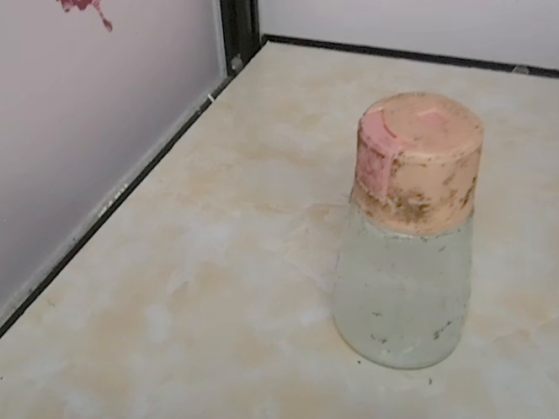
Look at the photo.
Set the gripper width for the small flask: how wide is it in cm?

around 4.9 cm

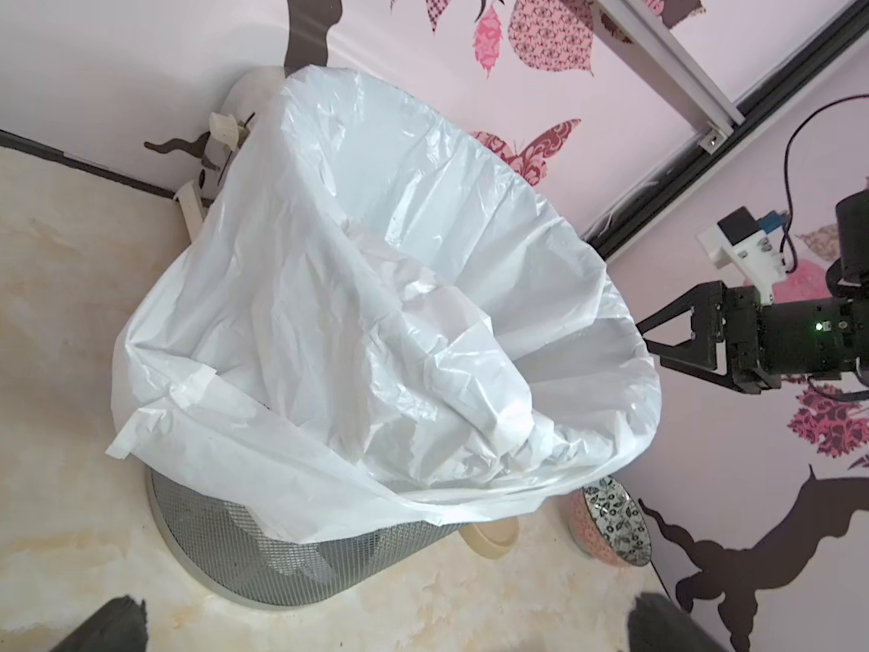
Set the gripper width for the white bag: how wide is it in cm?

around 20.7 cm

